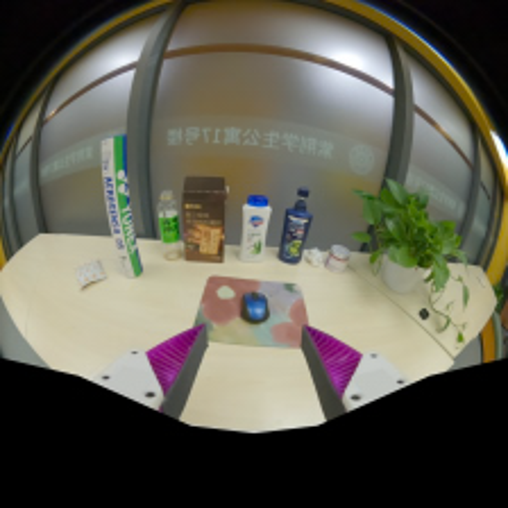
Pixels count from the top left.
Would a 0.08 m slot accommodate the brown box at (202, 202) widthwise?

No

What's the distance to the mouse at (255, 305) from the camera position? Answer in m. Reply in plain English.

The camera is 0.423 m from the mouse at (255, 305).

